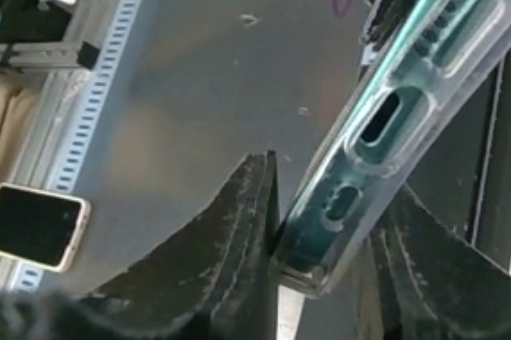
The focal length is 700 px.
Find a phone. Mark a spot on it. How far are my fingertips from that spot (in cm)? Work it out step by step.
Where the fingertips would meet: at (318, 168), depth ≈ 14.9 cm
Phone: at (33, 224), depth ≈ 75.6 cm
Forward = object depth - fingertip depth = 75.6 - 14.9 = 60.7 cm
Right of the fingertips ≈ -31.7 cm
Down from the fingertips ≈ 13.4 cm
Distance = sqrt(forward^2 + right^2 + down^2) = sqrt(60.7^2 + (-31.7)^2 + 13.4^2) = 69.8 cm
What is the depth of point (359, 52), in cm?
64.9
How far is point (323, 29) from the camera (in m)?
0.682
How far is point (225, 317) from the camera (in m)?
0.067
